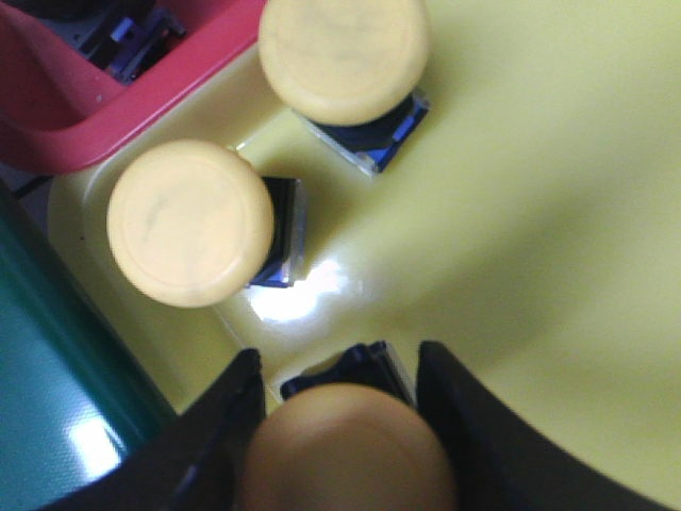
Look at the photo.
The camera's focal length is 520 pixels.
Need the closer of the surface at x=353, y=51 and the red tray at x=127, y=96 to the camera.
the surface at x=353, y=51

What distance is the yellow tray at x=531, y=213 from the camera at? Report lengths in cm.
18.5cm

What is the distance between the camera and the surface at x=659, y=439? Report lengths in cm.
17.9cm

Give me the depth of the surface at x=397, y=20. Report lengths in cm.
11.5cm

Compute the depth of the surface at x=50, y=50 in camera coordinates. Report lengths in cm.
20.1cm

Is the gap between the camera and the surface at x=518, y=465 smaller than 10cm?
yes

